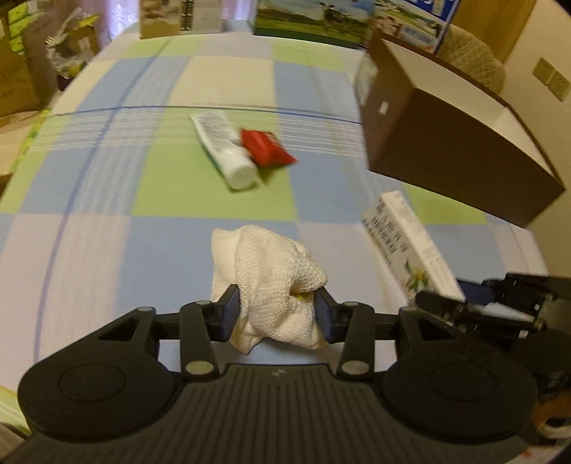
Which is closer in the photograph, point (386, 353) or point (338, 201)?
point (386, 353)

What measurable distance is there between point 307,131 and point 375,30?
0.769ft

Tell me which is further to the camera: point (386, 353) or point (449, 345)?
point (386, 353)

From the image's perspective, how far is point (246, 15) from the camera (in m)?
0.532

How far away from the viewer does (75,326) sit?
0.146 meters

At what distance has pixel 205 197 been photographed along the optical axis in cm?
23.2

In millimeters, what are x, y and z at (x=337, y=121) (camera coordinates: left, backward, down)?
(-80, -339, -145)

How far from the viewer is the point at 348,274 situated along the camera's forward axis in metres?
0.216

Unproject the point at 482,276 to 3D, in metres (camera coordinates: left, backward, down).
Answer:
(-0.241, -0.245, 0.058)

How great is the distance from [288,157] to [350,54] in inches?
17.75

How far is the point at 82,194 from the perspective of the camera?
0.678 ft

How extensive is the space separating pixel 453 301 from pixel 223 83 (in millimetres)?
380

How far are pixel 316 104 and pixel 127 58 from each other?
0.354 meters

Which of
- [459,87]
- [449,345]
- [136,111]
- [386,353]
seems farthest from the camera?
[459,87]

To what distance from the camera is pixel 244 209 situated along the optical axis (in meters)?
0.233

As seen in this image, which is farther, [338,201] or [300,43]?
[300,43]

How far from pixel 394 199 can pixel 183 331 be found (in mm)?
203

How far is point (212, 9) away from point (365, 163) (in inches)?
17.88

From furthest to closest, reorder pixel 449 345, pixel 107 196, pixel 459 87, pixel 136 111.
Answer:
pixel 459 87 > pixel 136 111 > pixel 107 196 > pixel 449 345

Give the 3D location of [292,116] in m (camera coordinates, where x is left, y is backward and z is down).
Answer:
(-0.018, -0.325, -0.144)

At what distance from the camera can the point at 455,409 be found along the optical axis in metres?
0.038

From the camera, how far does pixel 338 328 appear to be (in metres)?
0.101

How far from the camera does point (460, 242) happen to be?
0.870 ft
